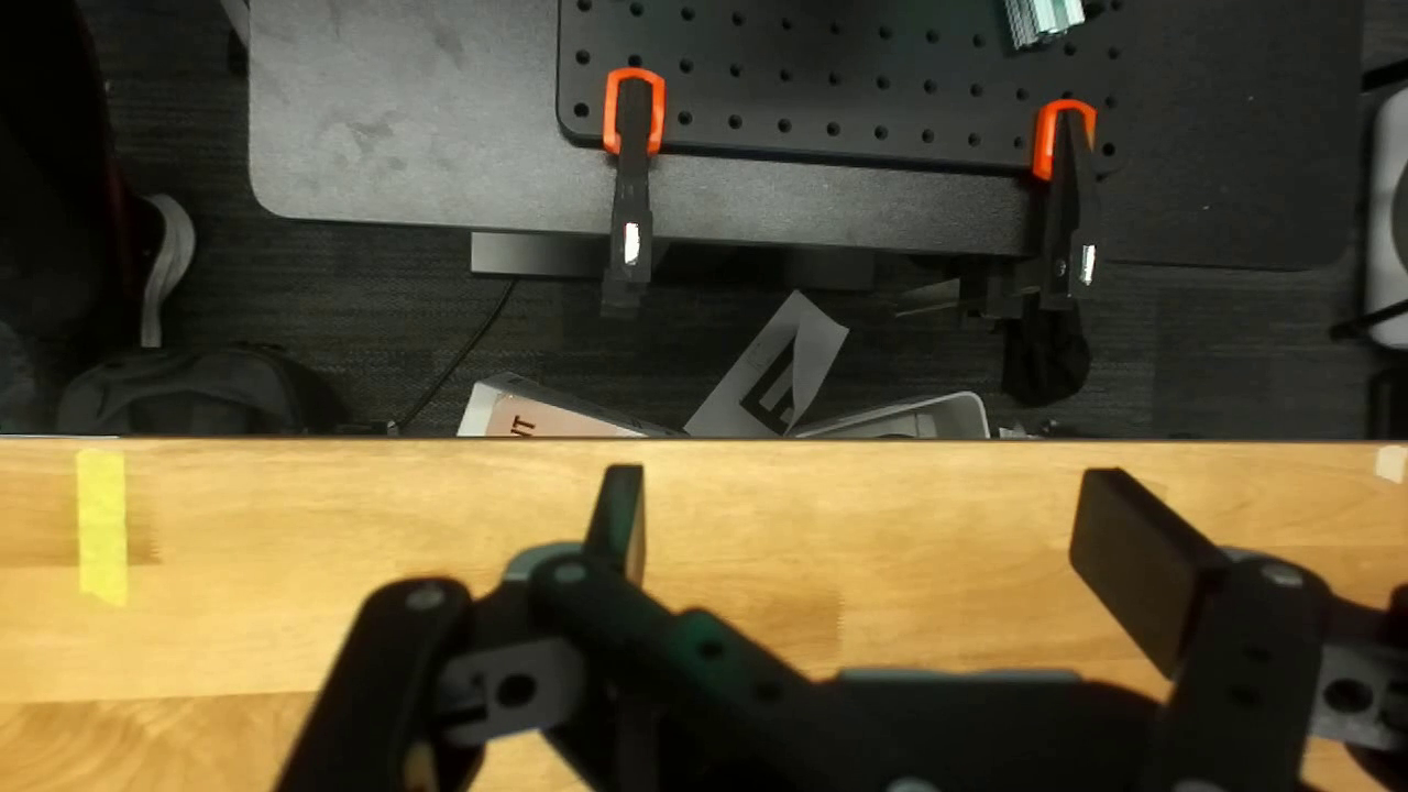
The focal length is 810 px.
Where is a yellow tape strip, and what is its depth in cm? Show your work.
Position in the image: (102, 528)
Edges: (100, 450), (103, 601)
Size in pixels = √((103 - 100)² + (601 - 450)²) = 151 px
Real size ≈ 8.7 cm
Distance from the camera = focal length · real size / size in pixels = 810 · 8.7 / 151 = 46.7 cm
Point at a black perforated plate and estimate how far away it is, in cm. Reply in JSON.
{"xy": [809, 106], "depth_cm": 48.6}
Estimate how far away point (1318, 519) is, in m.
0.55
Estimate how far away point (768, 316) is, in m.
1.29
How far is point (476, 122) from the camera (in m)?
0.47
